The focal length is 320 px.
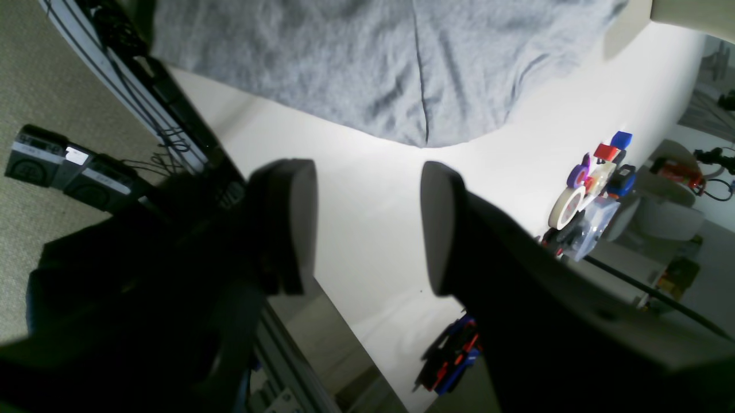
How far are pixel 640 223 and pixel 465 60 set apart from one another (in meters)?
3.889

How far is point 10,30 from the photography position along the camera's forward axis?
601 millimetres

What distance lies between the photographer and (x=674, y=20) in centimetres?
56.2

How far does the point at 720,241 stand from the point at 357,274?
13.334ft

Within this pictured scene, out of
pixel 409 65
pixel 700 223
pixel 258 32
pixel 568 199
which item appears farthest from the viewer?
pixel 700 223

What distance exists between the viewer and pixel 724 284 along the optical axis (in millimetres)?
2853

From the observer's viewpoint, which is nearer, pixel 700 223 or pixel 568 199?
pixel 568 199

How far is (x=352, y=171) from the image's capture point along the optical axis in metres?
0.304

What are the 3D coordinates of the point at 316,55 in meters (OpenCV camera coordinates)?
(-0.037, -0.109, 0.227)

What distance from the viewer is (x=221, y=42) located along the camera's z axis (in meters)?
0.186

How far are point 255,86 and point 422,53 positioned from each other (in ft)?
0.513

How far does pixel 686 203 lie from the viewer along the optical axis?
2844mm

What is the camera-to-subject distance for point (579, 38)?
44.8cm

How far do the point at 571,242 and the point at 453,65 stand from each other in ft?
2.455

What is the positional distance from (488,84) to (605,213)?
72.8cm

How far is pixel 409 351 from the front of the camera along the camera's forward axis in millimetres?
589

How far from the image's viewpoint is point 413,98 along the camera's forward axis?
306 millimetres

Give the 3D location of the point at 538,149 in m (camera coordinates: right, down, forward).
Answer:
(0.292, -0.099, 0.540)

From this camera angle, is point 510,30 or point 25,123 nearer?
point 510,30

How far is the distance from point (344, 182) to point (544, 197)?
53.1 centimetres

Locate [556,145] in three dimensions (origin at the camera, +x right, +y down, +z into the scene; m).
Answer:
(0.345, -0.113, 0.577)

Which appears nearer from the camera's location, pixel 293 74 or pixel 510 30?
pixel 293 74

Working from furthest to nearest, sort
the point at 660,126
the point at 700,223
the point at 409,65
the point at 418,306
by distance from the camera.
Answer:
the point at 700,223 > the point at 660,126 > the point at 418,306 > the point at 409,65
